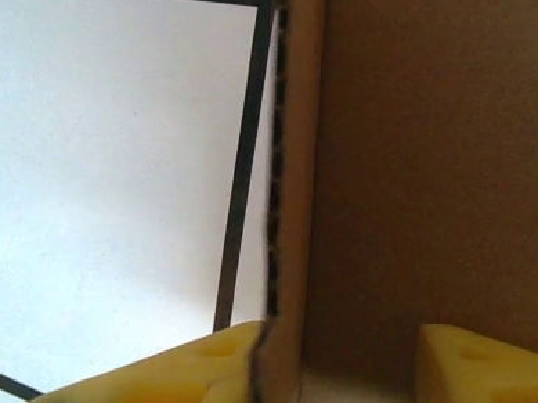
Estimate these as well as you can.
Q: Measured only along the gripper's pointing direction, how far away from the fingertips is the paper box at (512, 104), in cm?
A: Approx. 1.2 cm.
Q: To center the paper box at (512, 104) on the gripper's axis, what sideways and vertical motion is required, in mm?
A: Go 26 mm to the right and 40 mm up.
